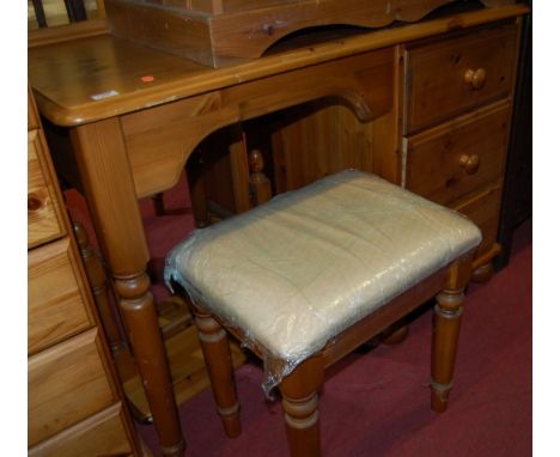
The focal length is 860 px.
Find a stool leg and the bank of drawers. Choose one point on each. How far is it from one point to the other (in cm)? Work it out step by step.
Stool leg: pixel (219, 371), depth ~ 171.5 cm
Bank of drawers: pixel (461, 120), depth ~ 184.4 cm
Offset in the image plane ~ 72.3 cm
Depth offset = 184.4 - 171.5 = 12.9 cm
Distance = sqrt(offset in the image plane**2 + depth offset**2) = sqrt(72.3**2 + 12.9**2) = 73.4 cm
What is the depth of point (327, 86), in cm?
156.2
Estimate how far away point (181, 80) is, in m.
1.392
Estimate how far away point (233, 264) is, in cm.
149.6
